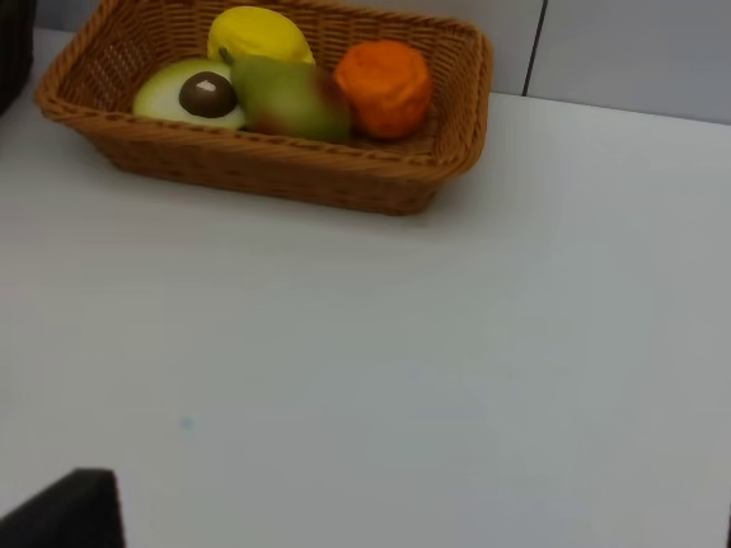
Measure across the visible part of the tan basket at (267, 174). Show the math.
True size ~ 29.7 cm
Opposite edges: (53, 62), (487, 126)
Apparent size = sqrt((487 - 53)**2 + (126 - 62)**2) = 439 px
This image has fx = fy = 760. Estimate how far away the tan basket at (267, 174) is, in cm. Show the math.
Depth = focal length * true size / apparent size = 760 * 29.7 / 439 = 51.4 cm
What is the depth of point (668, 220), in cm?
57.5
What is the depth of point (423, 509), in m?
0.401
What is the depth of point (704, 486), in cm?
42.5
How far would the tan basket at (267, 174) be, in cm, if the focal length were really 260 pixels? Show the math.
Depth = focal length * true size / apparent size = 260 * 29.7 / 439 = 17.6 cm
